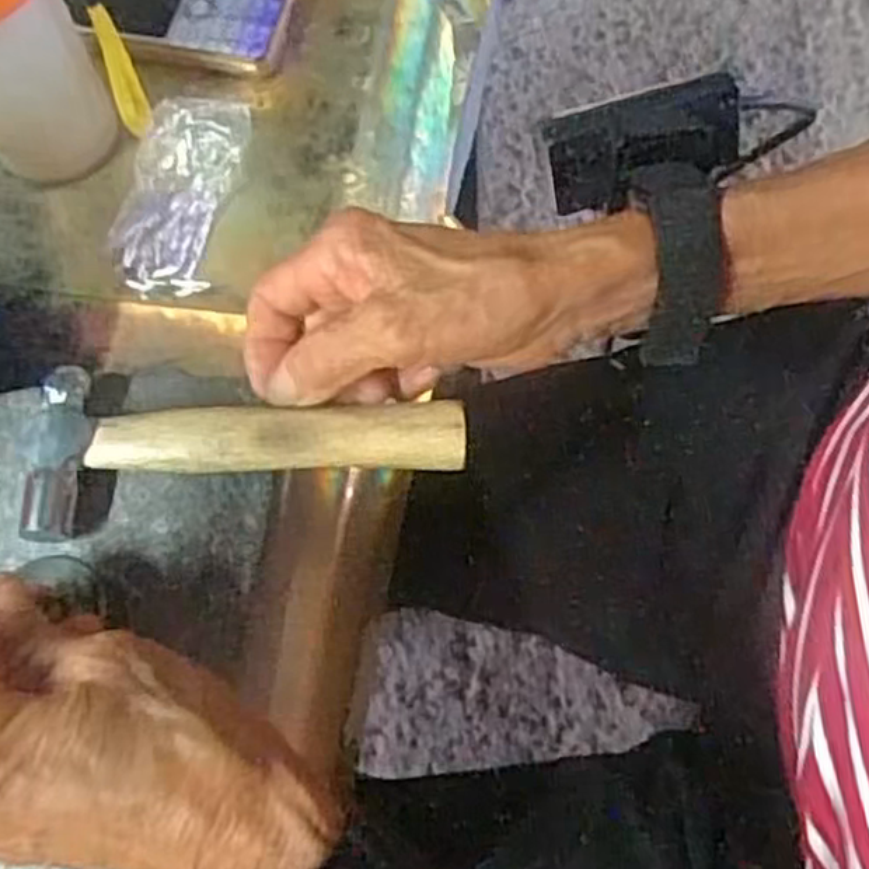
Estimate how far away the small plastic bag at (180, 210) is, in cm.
46.1
